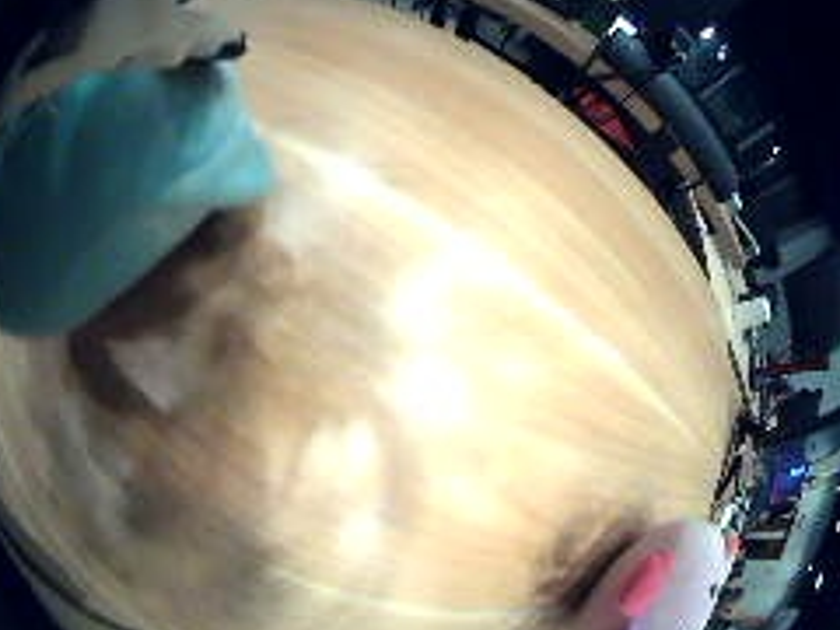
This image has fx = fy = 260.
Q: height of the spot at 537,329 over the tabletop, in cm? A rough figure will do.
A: Its height is 0 cm.
